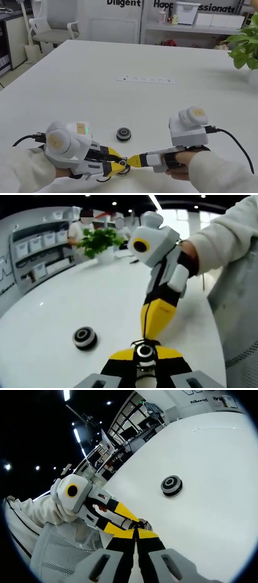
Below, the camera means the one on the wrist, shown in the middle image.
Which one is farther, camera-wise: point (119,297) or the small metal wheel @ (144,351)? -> Point (119,297).
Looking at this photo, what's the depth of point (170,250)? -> 15.7cm.
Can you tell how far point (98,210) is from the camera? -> 316.0cm.
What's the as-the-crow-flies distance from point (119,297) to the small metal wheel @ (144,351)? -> 18.1cm.
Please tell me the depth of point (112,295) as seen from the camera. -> 30.5cm.
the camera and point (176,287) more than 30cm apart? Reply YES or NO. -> NO.
